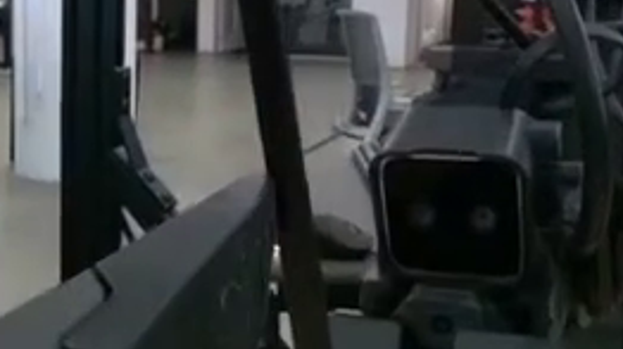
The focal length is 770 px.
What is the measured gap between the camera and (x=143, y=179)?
579mm

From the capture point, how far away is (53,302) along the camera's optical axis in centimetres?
7.3

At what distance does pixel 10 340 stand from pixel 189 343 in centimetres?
1.6

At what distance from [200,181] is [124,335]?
4.245 m

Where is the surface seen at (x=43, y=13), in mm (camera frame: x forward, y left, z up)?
(3984, 1347, 827)

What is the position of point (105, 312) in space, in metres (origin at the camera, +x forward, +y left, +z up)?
(0.070, 0.017, -0.012)

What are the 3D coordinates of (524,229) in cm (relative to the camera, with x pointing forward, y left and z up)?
(22.0, -6.1, -1.5)

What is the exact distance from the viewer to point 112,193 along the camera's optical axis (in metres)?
0.581

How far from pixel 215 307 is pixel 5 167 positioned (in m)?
5.018

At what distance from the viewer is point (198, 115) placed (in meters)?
5.184

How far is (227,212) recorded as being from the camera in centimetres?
9.4

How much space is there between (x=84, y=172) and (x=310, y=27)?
489.8 centimetres

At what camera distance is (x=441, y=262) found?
0.231 metres

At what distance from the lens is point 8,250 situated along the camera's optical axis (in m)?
3.495

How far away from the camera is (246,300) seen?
94 millimetres

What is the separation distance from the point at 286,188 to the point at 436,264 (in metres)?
0.127

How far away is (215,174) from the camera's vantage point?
4381 mm

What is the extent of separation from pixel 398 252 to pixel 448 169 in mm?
31
